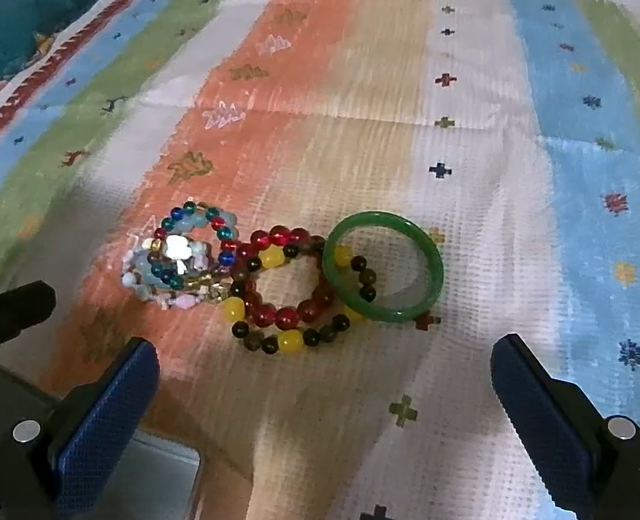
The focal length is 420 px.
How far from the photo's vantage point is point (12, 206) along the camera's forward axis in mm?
323

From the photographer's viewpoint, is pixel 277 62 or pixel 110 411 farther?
pixel 277 62

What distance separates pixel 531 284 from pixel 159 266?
0.762 feet

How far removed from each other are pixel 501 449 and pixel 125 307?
0.237m

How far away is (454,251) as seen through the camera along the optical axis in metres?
0.251

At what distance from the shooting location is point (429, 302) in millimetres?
230

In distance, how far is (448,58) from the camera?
367 millimetres

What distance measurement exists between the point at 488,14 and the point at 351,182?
32.7 centimetres

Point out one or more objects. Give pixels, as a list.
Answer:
- green bangle [384,275]

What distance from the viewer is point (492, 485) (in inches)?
6.63

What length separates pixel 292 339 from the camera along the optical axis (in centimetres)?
22.5

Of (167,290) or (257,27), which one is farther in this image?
(257,27)

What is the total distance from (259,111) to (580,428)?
34.2cm

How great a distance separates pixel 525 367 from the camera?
0.090 meters

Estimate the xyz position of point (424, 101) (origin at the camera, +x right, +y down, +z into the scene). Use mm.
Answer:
(90, -135, 332)

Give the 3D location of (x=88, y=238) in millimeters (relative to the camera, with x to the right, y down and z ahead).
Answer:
(-179, -14, 288)

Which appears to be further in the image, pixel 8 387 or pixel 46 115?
pixel 46 115

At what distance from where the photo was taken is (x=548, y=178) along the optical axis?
26.9 cm
